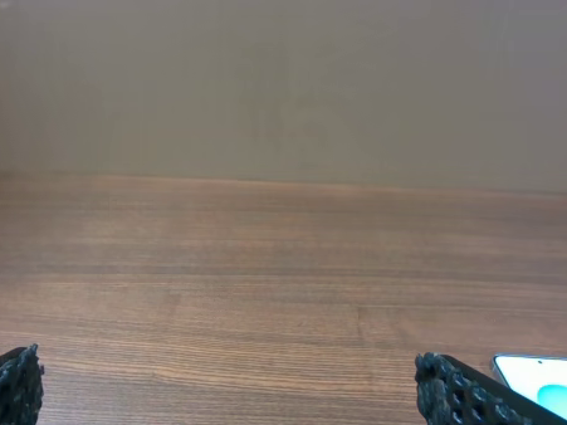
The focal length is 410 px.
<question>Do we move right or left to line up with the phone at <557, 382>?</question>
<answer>Right.</answer>
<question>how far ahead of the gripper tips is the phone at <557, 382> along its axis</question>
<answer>14.4 cm.</answer>
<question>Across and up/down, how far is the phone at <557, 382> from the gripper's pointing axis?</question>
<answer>Right 23.4 cm, down 15.9 cm.</answer>
